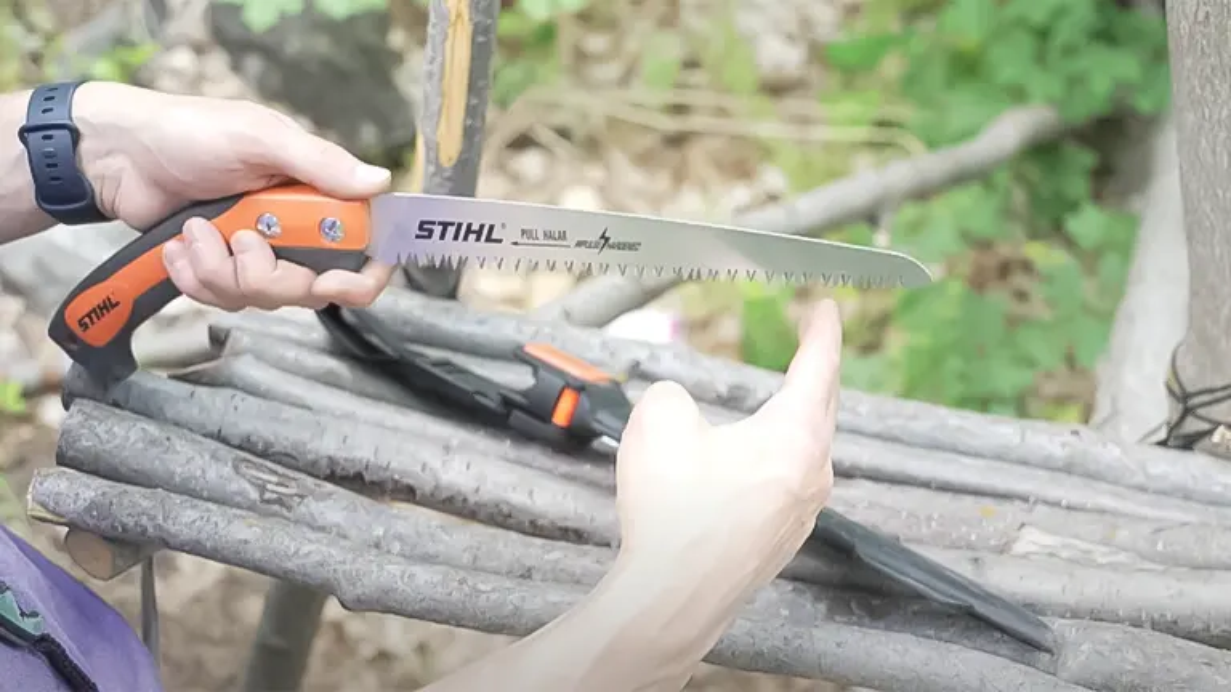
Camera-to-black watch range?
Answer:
The black watch appears at a camera distance of 36.9 inches.
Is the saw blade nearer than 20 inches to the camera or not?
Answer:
No
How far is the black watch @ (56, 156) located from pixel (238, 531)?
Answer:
The distance from the black watch @ (56, 156) to pixel (238, 531) is 8.1 inches.
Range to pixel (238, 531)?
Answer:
Seen from the camera, pixel (238, 531) lies at a depth of 36.2 inches.
